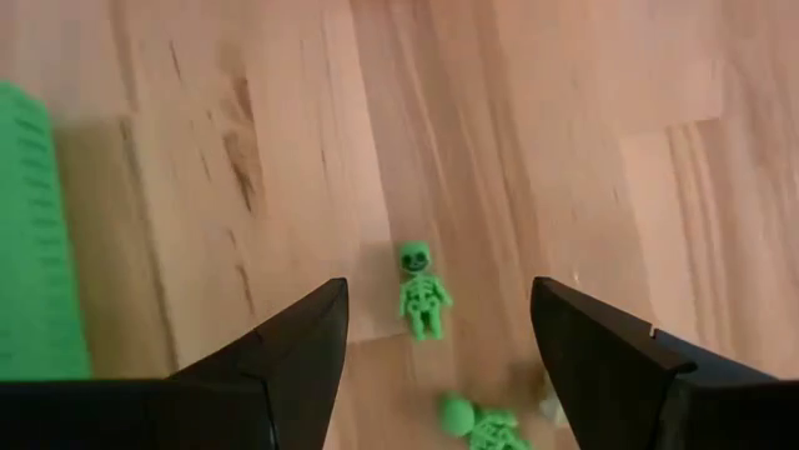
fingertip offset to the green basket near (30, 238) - left 14.0 cm; up 0.3 cm; forward 3.1 cm
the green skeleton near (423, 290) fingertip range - 3.0 cm
